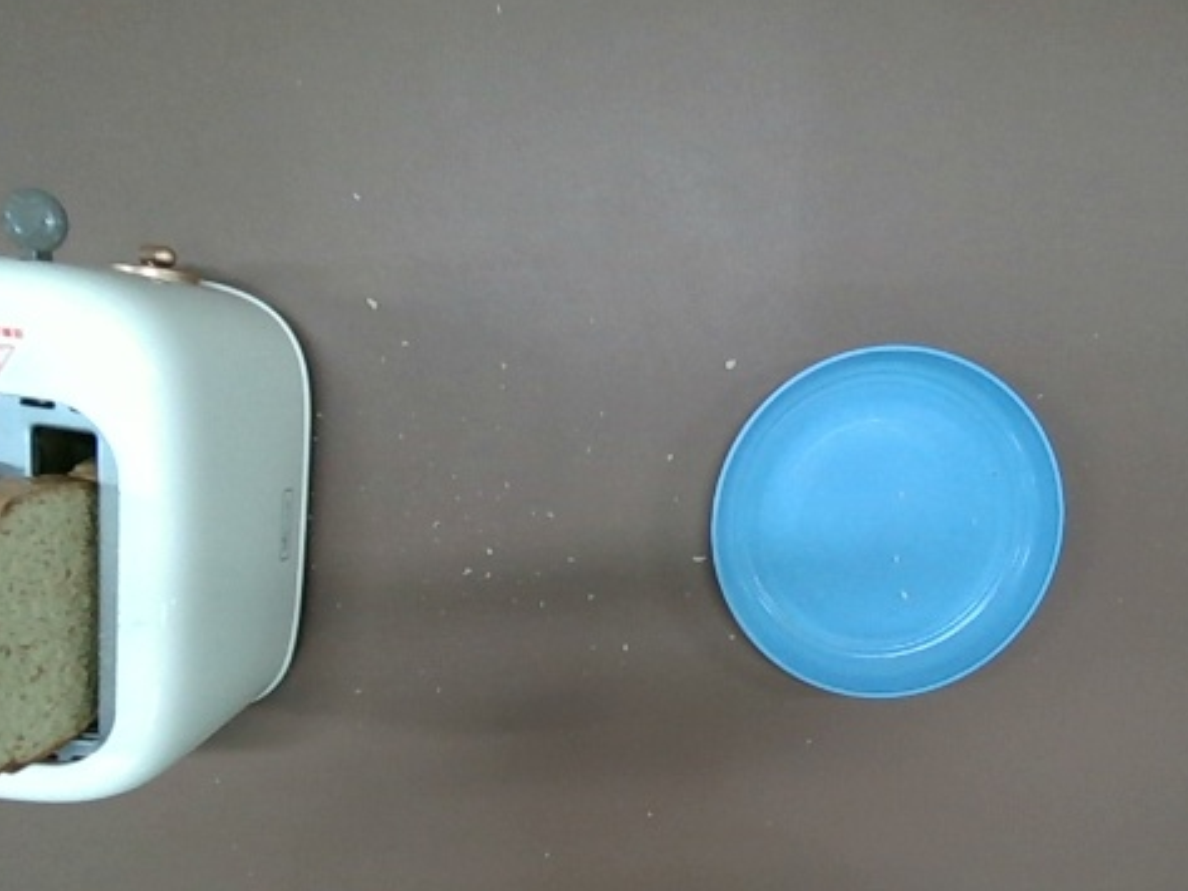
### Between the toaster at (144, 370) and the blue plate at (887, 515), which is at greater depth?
That's the blue plate.

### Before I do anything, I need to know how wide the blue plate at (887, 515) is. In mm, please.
197 millimeters, roughly.

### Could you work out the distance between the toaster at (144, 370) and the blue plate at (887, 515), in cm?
It's about 37.6 centimeters.

